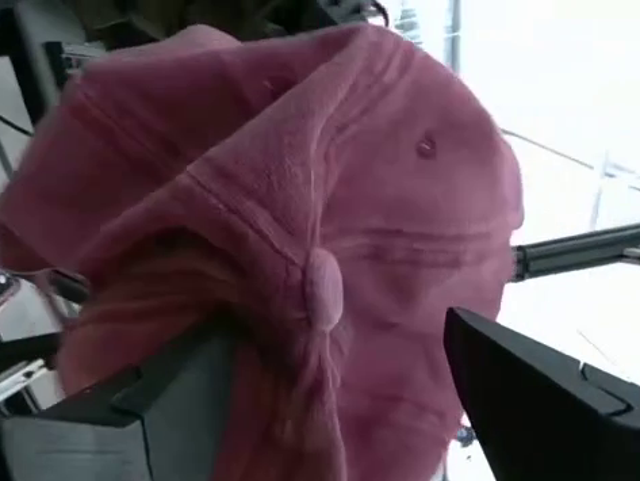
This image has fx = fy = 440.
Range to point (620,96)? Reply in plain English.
The distance from the camera to point (620,96) is 250.4 cm.
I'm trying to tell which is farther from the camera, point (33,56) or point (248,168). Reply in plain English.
When point (33,56) and point (248,168) are compared by camera distance, the farther is point (33,56).
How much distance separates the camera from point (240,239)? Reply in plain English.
Along the camera's viewing axis, point (240,239) is 9.5 cm out.
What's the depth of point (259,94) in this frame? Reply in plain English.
Point (259,94) is at a depth of 11.6 cm.
